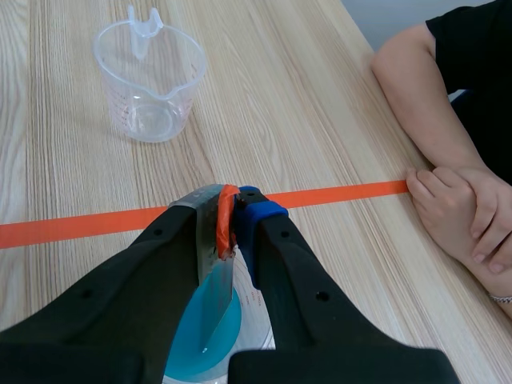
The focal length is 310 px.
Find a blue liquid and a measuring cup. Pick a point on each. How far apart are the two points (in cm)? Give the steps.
Blue liquid: pixel (187, 360), depth: about 21.6 cm
Measuring cup: pixel (152, 64), depth: about 33.0 cm
Offset in the image plane: about 26.0 cm
Depth offset = 33.0 - 21.6 = 11.4 cm
Total distance = sqrt(offset in the image plane^2 + depth offset^2) = sqrt(26.0^2 + 11.4^2) = 28.4 cm
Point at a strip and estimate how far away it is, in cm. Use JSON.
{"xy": [65, 228], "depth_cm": 25.6}
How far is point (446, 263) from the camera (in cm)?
38.8
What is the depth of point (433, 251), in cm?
39.1
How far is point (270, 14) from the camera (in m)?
0.544
